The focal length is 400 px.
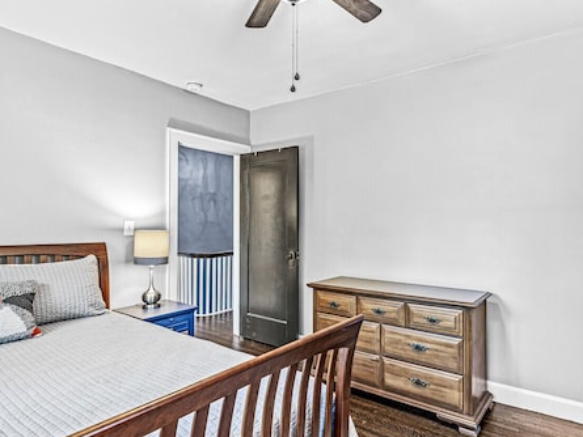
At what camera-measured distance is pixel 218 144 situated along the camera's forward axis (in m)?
4.22

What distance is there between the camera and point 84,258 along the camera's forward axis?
2924 mm

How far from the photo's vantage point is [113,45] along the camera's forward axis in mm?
2952

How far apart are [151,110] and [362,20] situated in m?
2.25

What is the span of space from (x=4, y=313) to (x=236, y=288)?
2712mm

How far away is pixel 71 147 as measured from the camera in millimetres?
3120

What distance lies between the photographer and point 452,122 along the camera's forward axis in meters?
3.10

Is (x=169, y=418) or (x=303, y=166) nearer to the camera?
(x=169, y=418)

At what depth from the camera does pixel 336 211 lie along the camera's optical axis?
12.6 feet

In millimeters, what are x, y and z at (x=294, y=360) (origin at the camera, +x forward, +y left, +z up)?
(1313, -12, -469)

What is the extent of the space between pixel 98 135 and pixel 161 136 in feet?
1.80

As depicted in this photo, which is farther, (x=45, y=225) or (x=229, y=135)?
(x=229, y=135)

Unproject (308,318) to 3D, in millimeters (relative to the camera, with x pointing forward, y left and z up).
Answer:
(4044, -182, -1022)

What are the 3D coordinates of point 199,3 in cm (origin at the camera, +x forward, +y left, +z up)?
(237, 53, 125)

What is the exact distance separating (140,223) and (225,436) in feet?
9.01

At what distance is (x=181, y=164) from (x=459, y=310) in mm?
4597

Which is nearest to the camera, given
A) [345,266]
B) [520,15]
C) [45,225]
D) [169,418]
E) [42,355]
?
[169,418]

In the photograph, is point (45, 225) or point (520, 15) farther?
point (45, 225)

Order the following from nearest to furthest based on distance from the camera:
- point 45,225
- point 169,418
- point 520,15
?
point 169,418 → point 520,15 → point 45,225

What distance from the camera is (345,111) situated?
3.77 metres

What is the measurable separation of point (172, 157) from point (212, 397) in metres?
3.03

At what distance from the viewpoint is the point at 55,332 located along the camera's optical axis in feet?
7.44

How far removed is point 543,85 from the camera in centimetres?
269
